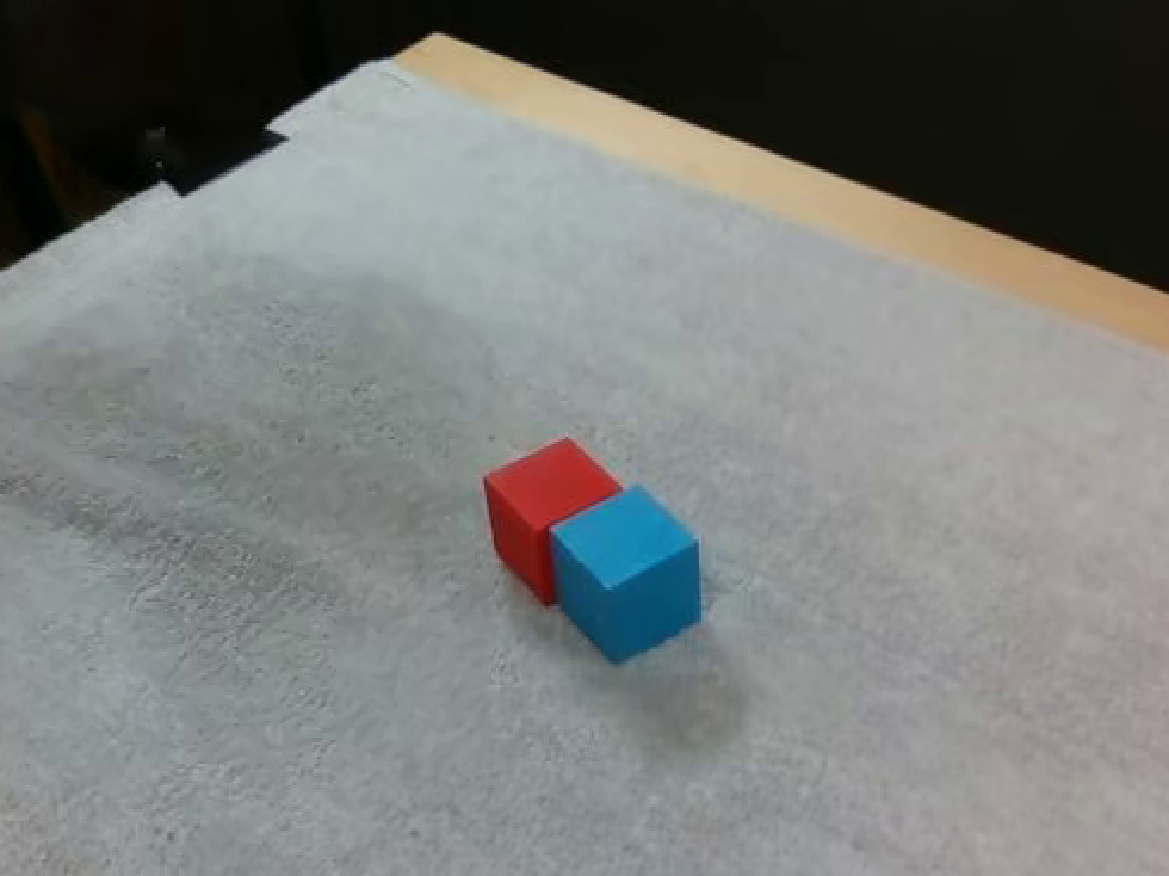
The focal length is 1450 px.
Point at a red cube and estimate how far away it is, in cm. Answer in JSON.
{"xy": [542, 514], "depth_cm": 52.6}
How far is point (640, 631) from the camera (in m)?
0.519
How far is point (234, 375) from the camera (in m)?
0.673
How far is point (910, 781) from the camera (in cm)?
47.5
